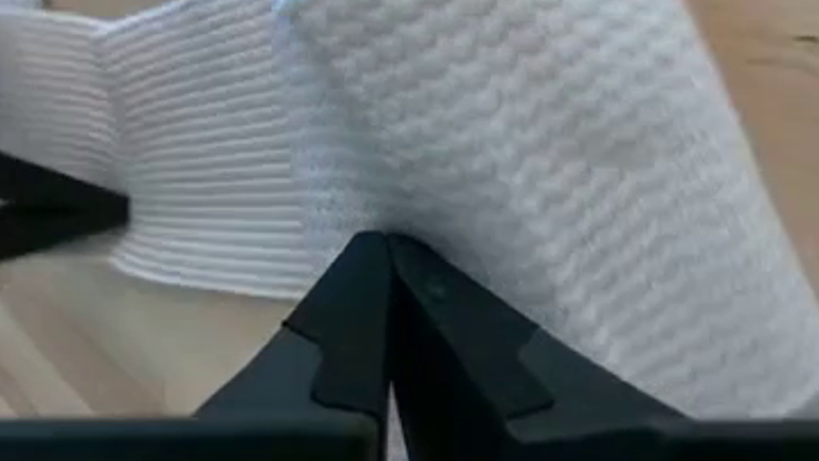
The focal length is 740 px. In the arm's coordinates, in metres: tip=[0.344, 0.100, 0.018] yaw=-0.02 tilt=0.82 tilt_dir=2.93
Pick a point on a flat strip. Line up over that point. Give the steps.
Flat strip: pixel (457, 158)
Spot straight below the gripper: (502, 219)
Error right in the picture ≈ 0.009 m, after correcting for the viewing angle (in raw pixels, the point is left of the landing spot)
Error up in the picture ≈ 0.017 m
Picture right, in the arm's axes = (cos(yaw), sin(yaw)) = (cos(-0.02), sin(-0.02)) = (1.000, -0.020)
Picture up, in the arm's axes = (-sin(yaw), cos(yaw)) = (0.020, 1.000)
Move = error right × picture right + error up × picture up = 0.009 × (1.000, -0.020) + 0.017 × (0.020, 1.000) = (0.009, 0.017) m
Target = tip + move = (0.344, 0.100) + (0.009, 0.017) = (0.353, 0.117) m
Distance to move = √(0.009² + 0.017²) = 0.019 m
Already lined up (within 0.02 m)? 0.019 < 0.02, so yes
